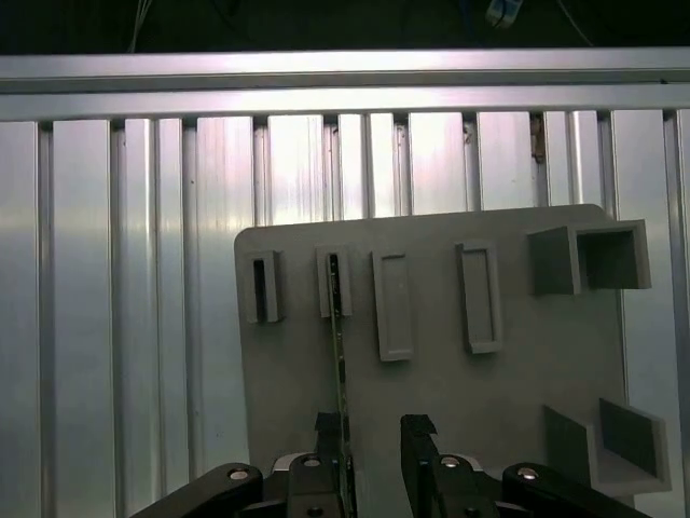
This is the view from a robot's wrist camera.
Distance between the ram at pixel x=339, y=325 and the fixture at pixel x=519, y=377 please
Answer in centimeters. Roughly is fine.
Around 10 cm, point to point.
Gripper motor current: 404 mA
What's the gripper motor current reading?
The gripper motor current is 404 mA.
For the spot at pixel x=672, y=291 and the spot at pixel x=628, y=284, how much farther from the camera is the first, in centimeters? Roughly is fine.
The spot at pixel x=672, y=291 sits 4 cm further back.
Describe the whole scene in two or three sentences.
A grey plate with a row of raised slots and frames, plus two open box-like holders on the right, sits on a silver ribbed metal surface. Two black gripper fingers come in from the bottom, with a thin board running up from the left one to a slot. The area beyond the metal edge at the top is dark, with a few cables visible.
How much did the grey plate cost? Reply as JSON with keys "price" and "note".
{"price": null, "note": "can't tell the price from a photo"}
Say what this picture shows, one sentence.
A black two-finger gripper with a thin circuit board seen edge-on by its left finger, over a grey plate with raised slots and holders on a ribbed aluminium surface.
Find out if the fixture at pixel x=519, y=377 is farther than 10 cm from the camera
yes
